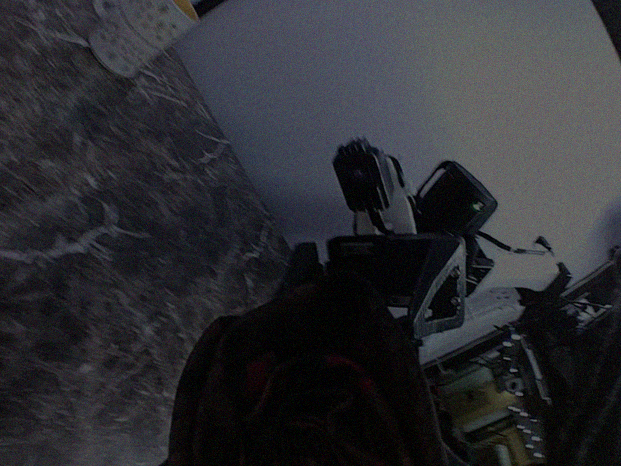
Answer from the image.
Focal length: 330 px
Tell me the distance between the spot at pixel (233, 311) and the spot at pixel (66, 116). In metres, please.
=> Approximately 0.264 m.
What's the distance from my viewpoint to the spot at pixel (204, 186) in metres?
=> Close to 0.429 m.
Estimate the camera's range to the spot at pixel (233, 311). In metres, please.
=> Somewhere near 0.358 m.
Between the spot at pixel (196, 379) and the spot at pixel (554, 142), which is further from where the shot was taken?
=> The spot at pixel (554, 142) is further away.
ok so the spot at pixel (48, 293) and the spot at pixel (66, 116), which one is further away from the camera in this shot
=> I think the spot at pixel (66, 116).
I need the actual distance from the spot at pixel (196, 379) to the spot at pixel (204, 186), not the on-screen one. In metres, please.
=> Estimated: 0.384 m.
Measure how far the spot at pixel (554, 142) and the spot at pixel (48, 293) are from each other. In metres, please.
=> I'd say 0.884 m.
